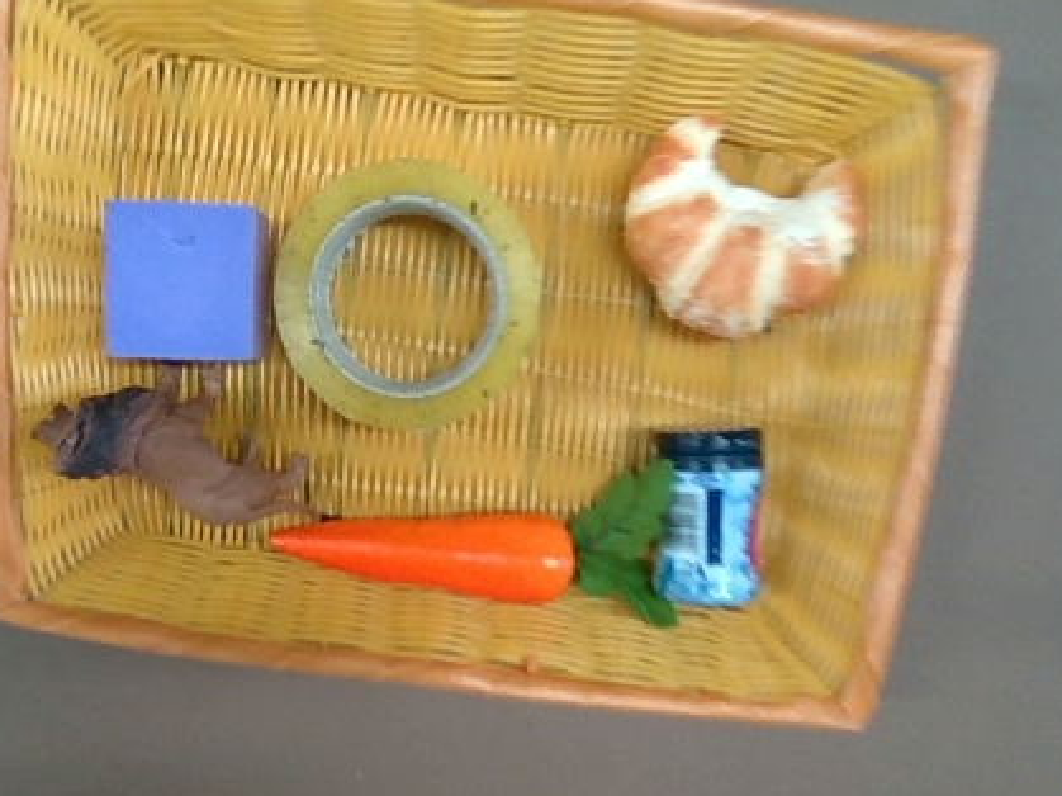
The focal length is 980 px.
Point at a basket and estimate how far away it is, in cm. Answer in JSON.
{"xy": [155, 64], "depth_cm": 42.7}
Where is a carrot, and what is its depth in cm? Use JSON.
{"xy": [510, 553], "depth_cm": 44.7}
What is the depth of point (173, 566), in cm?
45.6
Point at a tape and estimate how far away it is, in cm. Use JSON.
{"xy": [371, 196], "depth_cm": 40.0}
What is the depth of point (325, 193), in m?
0.400
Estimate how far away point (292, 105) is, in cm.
43.7
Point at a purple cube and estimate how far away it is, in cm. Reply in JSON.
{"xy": [183, 262], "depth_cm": 39.4}
